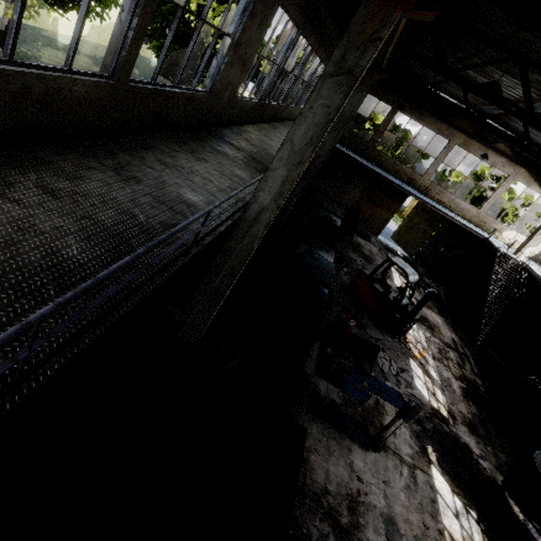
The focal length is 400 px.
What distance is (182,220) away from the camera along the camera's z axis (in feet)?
17.0

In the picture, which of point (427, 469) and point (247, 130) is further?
point (247, 130)

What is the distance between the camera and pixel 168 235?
128 inches

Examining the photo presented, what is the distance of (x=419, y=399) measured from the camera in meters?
13.5

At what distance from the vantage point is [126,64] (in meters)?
5.45

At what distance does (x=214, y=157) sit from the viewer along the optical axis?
8.45 m

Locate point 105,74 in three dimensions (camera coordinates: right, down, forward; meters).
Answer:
(-2.36, -2.81, 5.27)

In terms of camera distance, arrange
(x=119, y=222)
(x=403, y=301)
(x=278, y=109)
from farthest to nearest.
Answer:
1. (x=278, y=109)
2. (x=403, y=301)
3. (x=119, y=222)

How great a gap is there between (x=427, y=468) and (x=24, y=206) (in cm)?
1116

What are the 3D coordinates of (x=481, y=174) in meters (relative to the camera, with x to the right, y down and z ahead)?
(23.77, -11.21, 47.31)

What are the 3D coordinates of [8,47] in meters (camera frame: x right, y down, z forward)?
(-2.67, -2.27, 3.64)

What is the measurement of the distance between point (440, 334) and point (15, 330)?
20.0m

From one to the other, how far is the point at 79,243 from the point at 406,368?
13438mm

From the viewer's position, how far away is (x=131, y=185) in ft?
17.0

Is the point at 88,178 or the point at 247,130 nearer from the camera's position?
the point at 88,178

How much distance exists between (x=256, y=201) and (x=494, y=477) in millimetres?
11249

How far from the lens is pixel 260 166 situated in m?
9.98

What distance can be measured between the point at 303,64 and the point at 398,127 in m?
36.1

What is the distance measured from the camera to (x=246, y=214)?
20.3ft

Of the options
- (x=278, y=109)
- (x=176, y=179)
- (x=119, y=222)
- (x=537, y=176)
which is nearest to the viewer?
(x=119, y=222)

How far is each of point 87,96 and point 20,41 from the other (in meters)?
27.0

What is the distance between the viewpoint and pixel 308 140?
5611 millimetres

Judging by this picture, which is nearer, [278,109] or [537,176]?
[278,109]
